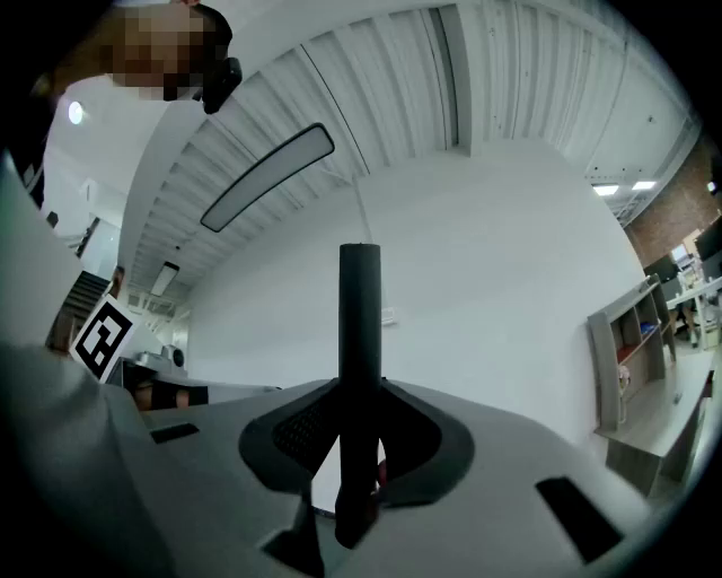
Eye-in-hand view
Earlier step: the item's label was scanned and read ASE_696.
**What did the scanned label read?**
ASE_696

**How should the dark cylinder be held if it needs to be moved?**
Grip it firmly around its sides.

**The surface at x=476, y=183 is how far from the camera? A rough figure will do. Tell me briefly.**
Estimated at 95 cm.

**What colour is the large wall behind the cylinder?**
The wall is white.

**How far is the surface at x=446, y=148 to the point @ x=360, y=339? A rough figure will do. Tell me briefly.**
They're about 182 cm apart.

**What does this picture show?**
A fisheye view of a bright indoor room, with a dark upright cylinder in the middle, a white wall behind it, a person at the upper left and desks at the right.

